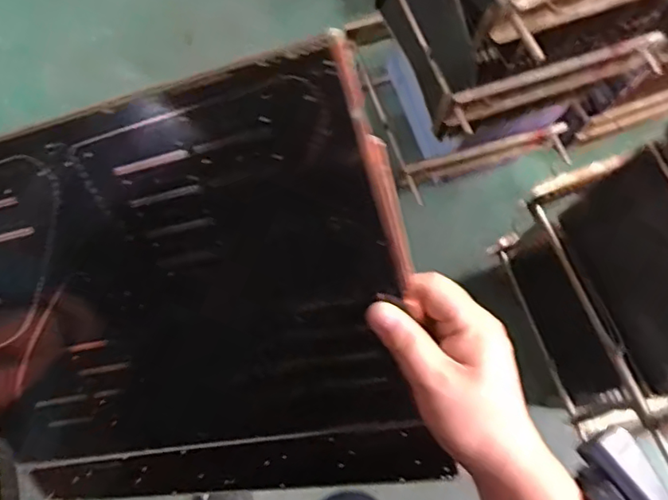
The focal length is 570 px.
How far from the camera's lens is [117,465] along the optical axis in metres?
0.477

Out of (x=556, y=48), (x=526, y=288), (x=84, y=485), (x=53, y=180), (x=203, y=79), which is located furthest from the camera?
(x=526, y=288)

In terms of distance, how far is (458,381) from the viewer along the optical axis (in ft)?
1.133

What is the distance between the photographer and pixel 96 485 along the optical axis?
497 mm

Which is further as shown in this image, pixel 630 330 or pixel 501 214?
pixel 501 214

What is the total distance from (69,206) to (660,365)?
3.496 feet

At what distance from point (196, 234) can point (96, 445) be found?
241 millimetres

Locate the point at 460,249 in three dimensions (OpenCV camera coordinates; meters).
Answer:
(0.319, -0.004, 1.463)

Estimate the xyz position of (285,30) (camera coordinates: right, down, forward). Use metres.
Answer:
(-0.155, -0.697, 1.765)

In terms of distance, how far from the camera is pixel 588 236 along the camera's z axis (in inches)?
44.41

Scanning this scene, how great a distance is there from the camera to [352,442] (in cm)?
43.8

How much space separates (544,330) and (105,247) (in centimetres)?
124.4

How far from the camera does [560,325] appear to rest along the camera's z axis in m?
1.388

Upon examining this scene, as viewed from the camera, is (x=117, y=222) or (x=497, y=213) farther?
(x=497, y=213)

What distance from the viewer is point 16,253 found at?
1.264ft

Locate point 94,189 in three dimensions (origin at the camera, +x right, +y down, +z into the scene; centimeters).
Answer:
(-15.2, -3.9, 35.1)

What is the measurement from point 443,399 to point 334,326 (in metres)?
0.086

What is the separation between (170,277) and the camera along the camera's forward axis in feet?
1.232

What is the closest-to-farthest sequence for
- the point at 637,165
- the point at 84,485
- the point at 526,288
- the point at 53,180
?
the point at 53,180
the point at 84,485
the point at 637,165
the point at 526,288

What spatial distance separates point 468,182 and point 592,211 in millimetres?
429

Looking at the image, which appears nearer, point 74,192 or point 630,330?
point 74,192

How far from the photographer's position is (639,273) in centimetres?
107.6

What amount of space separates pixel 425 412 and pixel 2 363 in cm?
36.1
